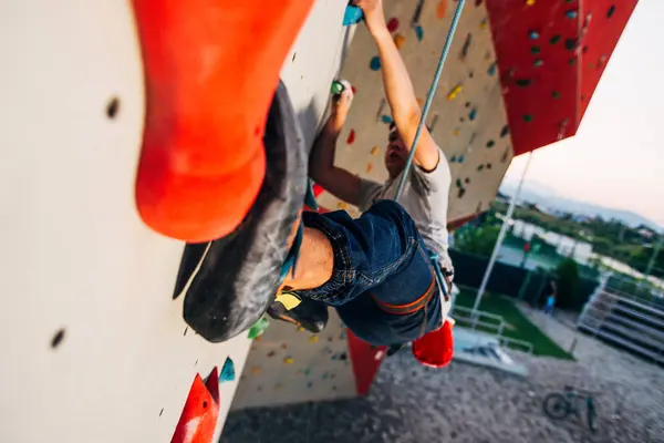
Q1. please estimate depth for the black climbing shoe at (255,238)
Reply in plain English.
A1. About 46.0 cm from the camera.

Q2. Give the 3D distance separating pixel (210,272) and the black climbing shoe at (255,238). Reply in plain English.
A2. 6.8 cm

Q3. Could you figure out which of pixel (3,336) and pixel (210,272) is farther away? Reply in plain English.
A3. That's pixel (210,272).

